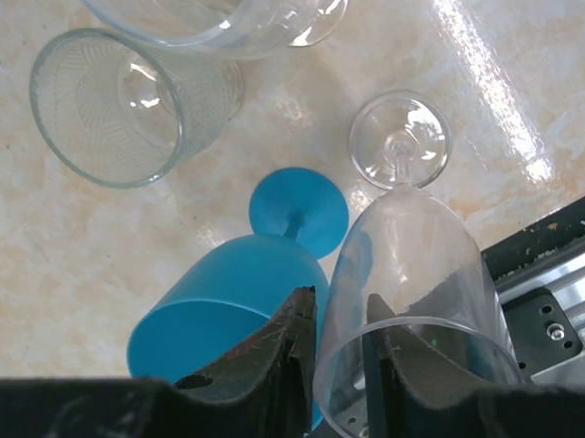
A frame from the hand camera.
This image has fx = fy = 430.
Is the blue disc near (296, 206) right of the gripper or left of it? left
How much reach is still needed along the approach axis to get level with the blue disc near (296, 206)? Spell it out. fourteen centimetres
